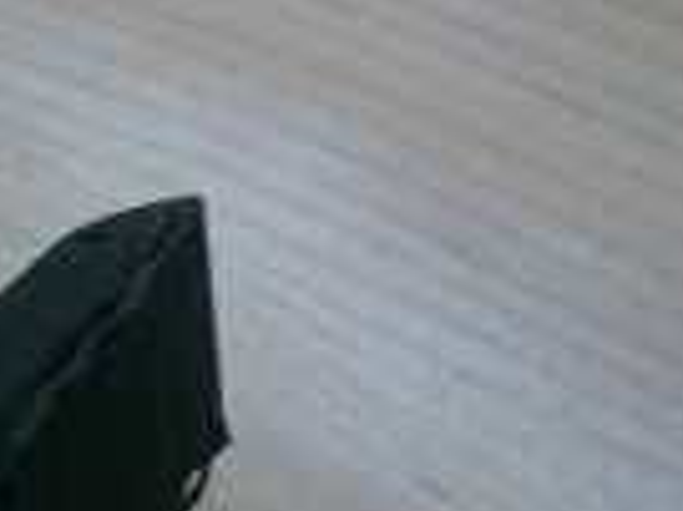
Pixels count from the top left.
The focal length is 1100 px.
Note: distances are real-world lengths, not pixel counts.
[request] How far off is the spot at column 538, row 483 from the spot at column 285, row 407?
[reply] They're about 34 millimetres apart.
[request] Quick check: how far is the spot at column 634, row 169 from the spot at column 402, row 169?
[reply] Around 33 millimetres.
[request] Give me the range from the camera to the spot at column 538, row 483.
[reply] About 133 millimetres.
